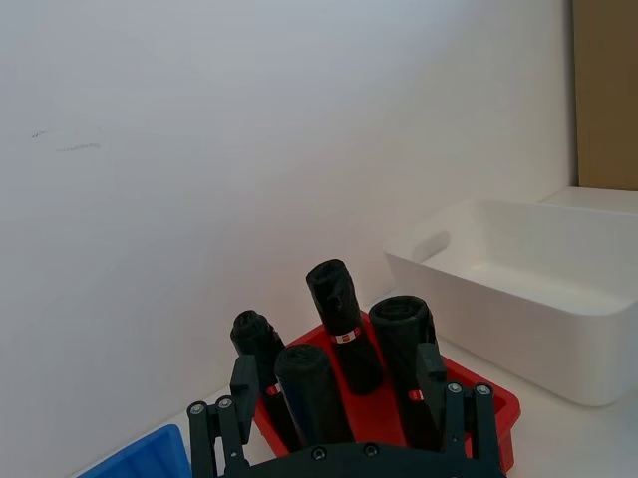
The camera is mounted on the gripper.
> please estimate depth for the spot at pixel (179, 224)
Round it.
47 centimetres
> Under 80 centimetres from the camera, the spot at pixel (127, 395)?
Yes
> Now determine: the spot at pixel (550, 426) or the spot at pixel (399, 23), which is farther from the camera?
The spot at pixel (399, 23)
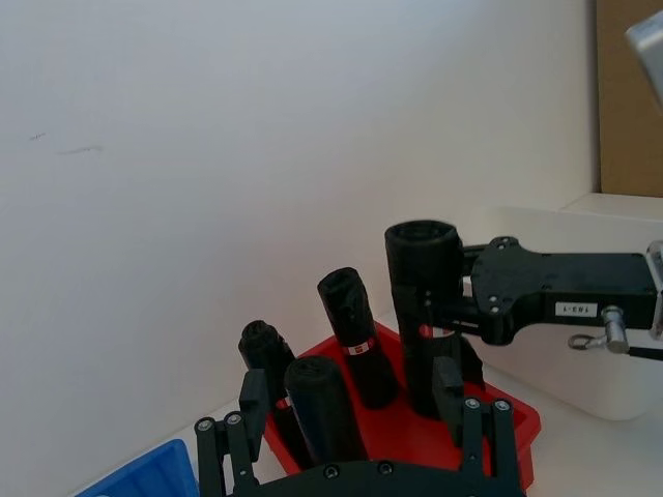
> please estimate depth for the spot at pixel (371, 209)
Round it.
59 centimetres
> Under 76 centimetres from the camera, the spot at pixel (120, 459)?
Yes
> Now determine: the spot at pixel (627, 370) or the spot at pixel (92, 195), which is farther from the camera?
The spot at pixel (92, 195)
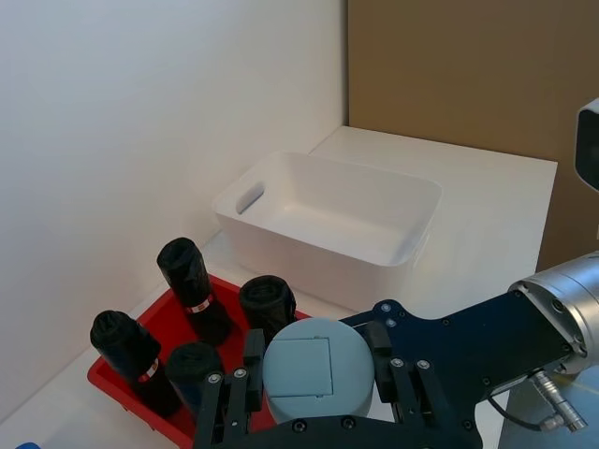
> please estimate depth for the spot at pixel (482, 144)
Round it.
81 centimetres
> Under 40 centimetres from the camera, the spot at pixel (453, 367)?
Yes
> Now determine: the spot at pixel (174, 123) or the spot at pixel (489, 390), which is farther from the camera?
The spot at pixel (174, 123)
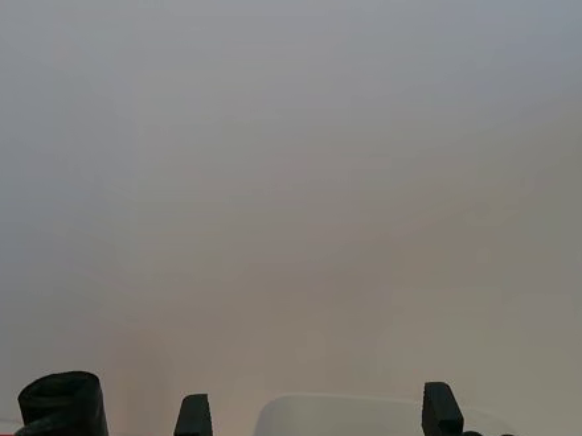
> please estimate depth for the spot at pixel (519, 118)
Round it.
38 centimetres
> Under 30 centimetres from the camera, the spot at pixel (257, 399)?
No
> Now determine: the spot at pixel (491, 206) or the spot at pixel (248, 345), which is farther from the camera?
The spot at pixel (248, 345)
